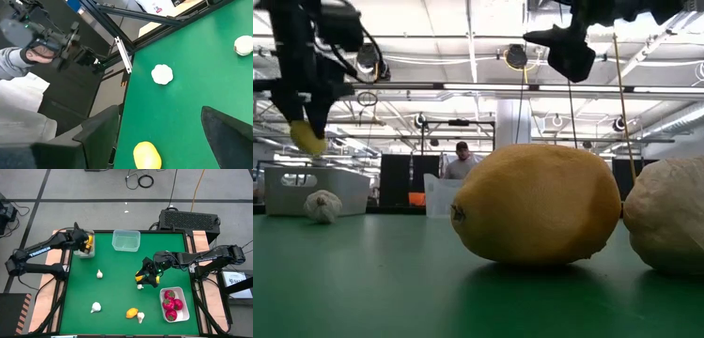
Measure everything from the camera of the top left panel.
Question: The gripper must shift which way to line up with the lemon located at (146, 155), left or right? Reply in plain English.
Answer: Confirmed: left.

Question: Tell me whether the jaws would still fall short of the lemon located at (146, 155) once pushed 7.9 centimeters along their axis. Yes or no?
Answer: yes

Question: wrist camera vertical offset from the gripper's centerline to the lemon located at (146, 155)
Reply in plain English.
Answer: You need 18.1 centimeters down.

